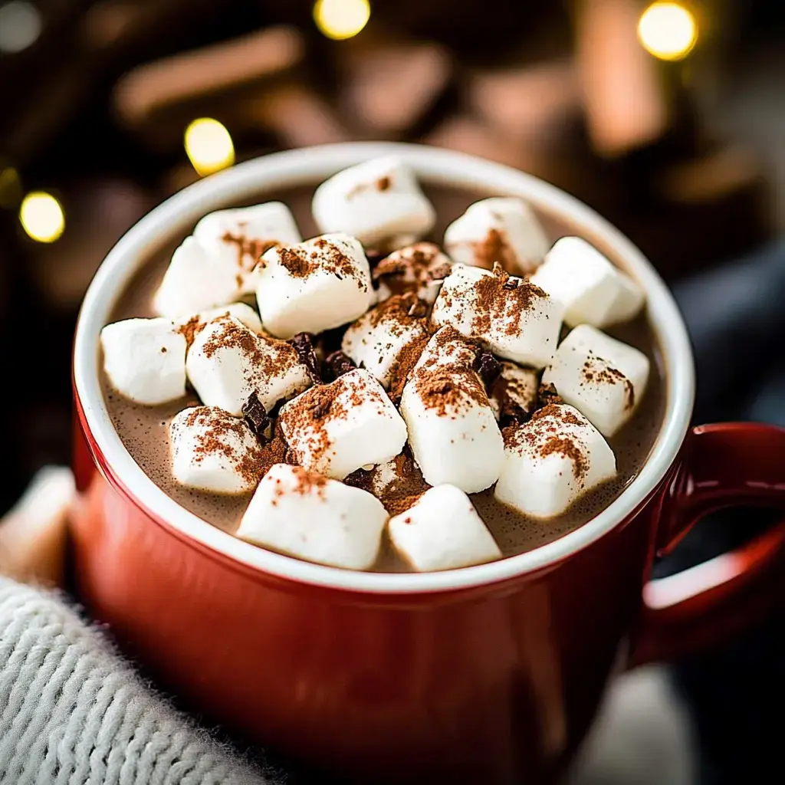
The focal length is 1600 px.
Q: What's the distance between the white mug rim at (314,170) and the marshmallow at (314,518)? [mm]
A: About 69 mm.
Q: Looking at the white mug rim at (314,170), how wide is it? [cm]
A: About 9.1 cm.
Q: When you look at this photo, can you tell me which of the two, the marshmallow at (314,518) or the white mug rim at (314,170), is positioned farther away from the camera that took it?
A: The white mug rim.
